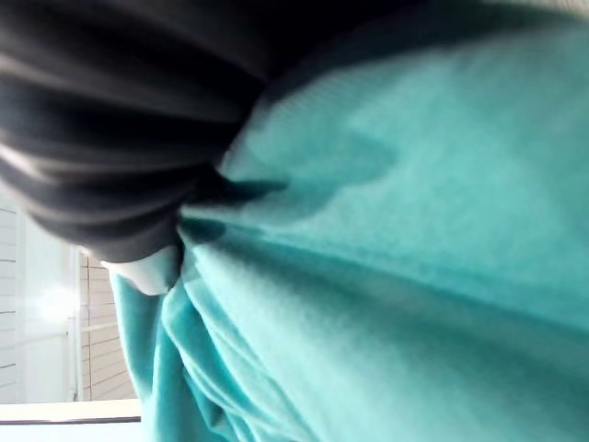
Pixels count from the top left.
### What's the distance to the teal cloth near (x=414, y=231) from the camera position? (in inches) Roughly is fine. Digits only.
2

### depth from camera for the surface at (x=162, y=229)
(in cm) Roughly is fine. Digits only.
8

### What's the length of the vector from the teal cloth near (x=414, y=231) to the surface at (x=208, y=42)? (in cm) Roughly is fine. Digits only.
5

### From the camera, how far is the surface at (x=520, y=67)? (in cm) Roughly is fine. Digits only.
4

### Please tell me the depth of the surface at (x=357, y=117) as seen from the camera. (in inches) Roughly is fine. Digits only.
2

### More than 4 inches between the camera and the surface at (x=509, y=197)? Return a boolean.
False

